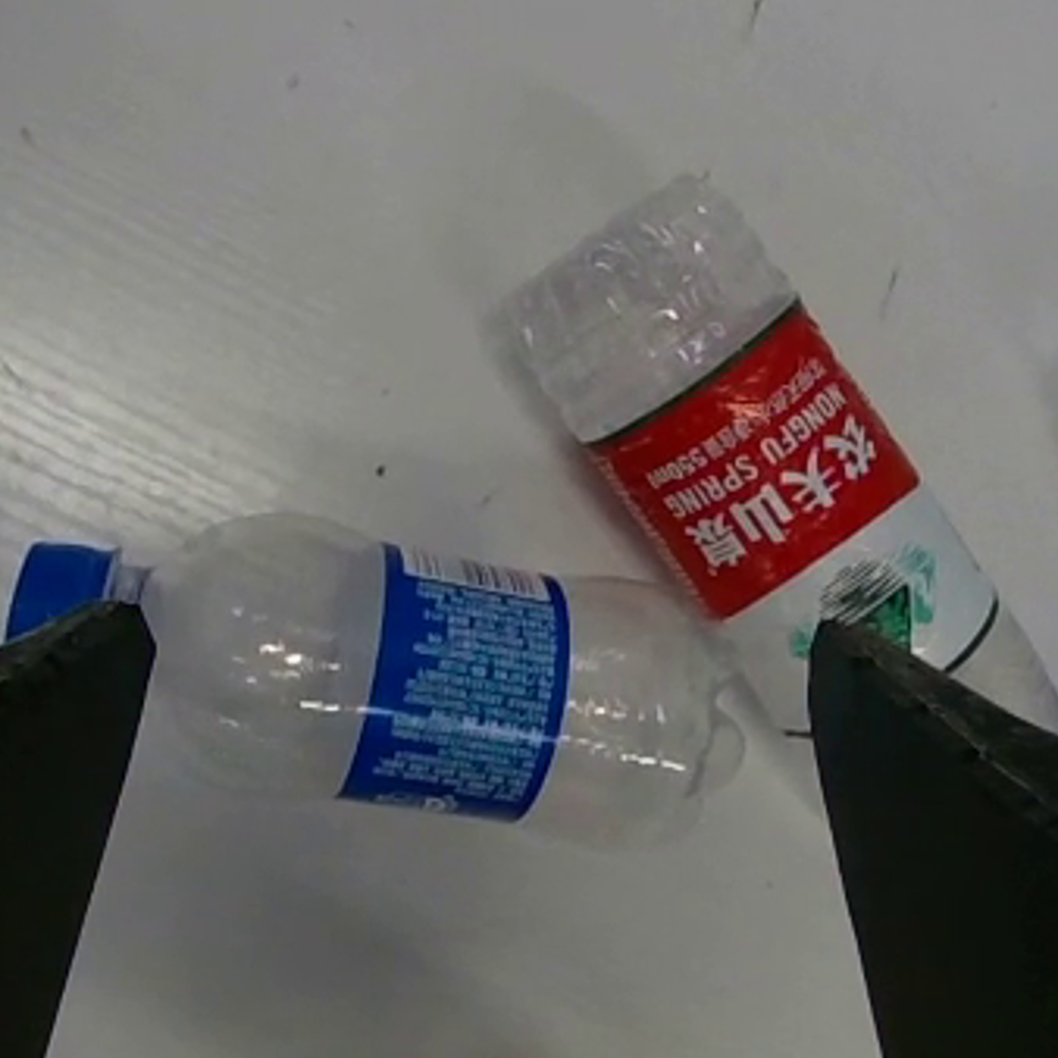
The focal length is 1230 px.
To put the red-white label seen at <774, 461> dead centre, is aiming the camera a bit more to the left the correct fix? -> No
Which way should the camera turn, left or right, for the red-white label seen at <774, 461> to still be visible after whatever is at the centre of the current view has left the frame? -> Right
